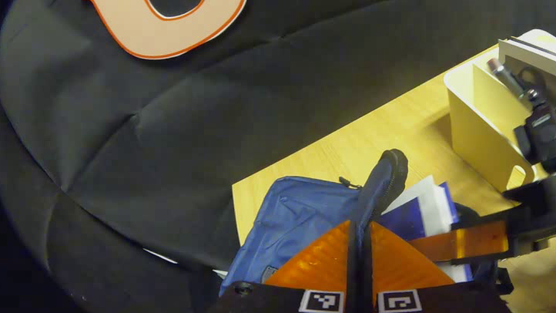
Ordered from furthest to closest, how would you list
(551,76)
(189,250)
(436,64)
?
(189,250)
(436,64)
(551,76)

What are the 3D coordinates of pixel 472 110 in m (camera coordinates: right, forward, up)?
(0.287, 0.277, 0.071)

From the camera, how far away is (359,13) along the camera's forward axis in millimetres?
379

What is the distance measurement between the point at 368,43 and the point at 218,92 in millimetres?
336

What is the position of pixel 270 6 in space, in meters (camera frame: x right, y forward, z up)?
(-0.031, 0.352, 0.284)

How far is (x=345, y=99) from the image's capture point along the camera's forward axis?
55.6 cm

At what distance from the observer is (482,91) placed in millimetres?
322

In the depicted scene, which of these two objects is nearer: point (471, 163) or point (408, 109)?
point (471, 163)

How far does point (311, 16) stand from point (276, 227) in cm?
42.0

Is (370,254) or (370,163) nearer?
(370,254)

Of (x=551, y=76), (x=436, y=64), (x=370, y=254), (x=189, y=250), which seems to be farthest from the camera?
(x=189, y=250)

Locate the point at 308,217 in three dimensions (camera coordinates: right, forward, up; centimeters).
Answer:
(4.4, 38.9, -11.2)

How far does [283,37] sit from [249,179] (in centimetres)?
42.7

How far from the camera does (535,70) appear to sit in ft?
0.628

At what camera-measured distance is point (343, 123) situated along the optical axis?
2.034 feet

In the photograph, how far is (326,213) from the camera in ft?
1.248

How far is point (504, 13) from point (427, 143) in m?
0.584

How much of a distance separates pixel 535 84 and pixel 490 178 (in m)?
0.213

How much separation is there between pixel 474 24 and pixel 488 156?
0.474m

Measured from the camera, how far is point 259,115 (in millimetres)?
542

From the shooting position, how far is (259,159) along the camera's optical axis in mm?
656

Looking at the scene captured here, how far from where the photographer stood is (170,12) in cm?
32.9
